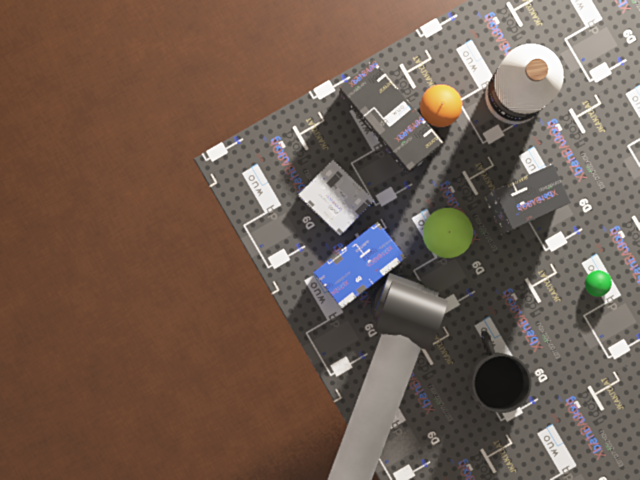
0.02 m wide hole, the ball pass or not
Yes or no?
No.
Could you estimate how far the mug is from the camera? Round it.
2.9 m.
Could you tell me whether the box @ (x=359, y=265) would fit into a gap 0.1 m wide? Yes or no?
Yes.
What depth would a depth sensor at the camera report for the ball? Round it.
2.9 m.
